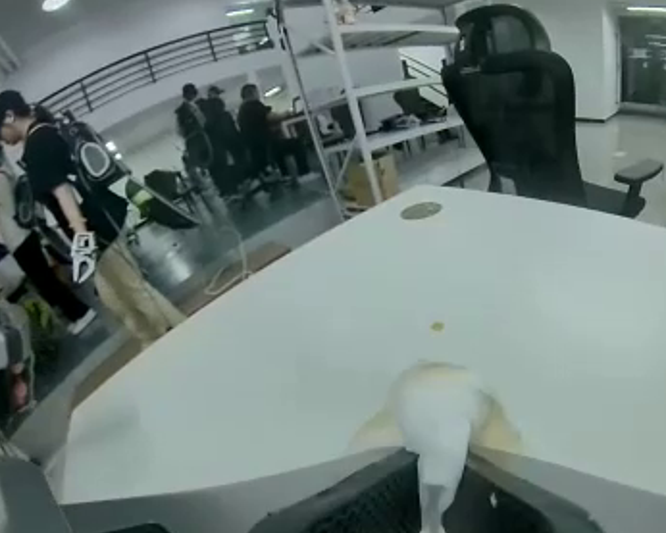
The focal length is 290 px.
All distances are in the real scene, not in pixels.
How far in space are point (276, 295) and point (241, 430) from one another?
0.499ft

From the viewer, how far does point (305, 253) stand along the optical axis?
37.7cm

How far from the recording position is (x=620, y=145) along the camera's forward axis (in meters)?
2.456

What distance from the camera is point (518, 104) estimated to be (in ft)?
1.902

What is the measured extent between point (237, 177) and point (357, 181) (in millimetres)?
1733

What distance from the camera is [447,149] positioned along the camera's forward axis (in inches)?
130.92

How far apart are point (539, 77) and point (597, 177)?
8.056ft

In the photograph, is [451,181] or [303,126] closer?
[451,181]

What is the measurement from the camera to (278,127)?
331.5 centimetres

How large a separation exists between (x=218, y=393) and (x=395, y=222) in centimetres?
27.0

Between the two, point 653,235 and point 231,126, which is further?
point 231,126

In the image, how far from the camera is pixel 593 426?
8.7 centimetres

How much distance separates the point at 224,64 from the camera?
4070 millimetres

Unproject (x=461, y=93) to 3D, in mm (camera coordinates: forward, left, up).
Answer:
(742, -336, 521)

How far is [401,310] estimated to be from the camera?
21.7 cm

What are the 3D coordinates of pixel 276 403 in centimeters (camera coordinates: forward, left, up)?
(18.8, 4.2, -8.9)

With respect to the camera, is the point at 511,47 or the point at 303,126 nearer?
the point at 511,47

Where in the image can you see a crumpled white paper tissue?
(437, 399)
